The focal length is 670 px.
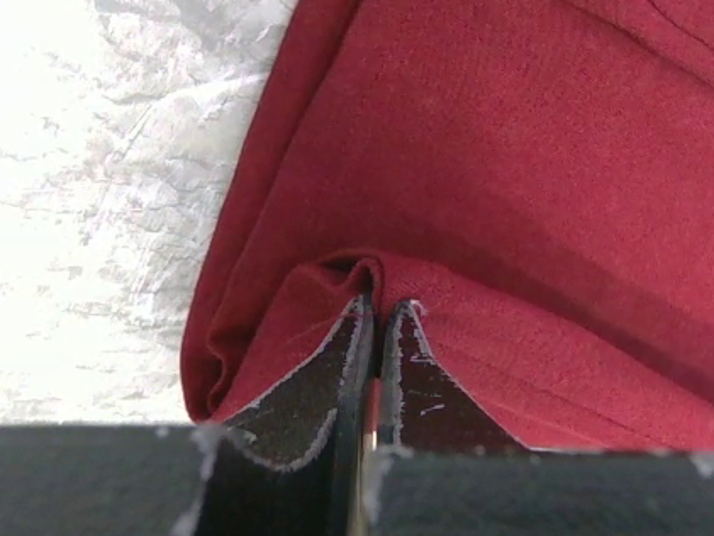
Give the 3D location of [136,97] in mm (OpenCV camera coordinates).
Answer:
(-49, -38, 150)

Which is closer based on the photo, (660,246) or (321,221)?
(321,221)

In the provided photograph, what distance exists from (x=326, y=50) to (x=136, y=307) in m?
0.085

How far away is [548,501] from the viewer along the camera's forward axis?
0.031 m

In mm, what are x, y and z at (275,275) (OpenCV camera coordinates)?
(-22, 2, 184)

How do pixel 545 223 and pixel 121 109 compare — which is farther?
pixel 545 223

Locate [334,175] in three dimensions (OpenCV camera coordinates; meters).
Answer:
(-0.005, -0.024, 0.173)

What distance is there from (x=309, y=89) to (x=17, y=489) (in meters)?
0.135

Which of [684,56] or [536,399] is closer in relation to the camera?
[684,56]

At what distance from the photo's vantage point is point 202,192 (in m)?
0.168

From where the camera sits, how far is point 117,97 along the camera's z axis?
0.148 m

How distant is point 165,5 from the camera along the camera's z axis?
0.461 feet

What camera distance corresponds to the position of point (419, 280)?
0.185 metres

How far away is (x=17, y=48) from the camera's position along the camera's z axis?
0.450 ft

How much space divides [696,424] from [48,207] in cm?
24.1

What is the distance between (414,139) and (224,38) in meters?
0.055

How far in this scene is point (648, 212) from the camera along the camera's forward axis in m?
0.219

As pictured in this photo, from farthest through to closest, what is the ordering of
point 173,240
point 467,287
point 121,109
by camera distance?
point 467,287 → point 173,240 → point 121,109

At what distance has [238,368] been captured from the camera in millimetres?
193

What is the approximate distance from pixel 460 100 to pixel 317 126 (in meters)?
0.039

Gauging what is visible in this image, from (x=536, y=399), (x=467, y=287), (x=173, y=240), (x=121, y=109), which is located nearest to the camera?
(x=121, y=109)

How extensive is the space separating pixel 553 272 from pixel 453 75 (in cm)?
8.5

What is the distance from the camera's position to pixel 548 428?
0.227m
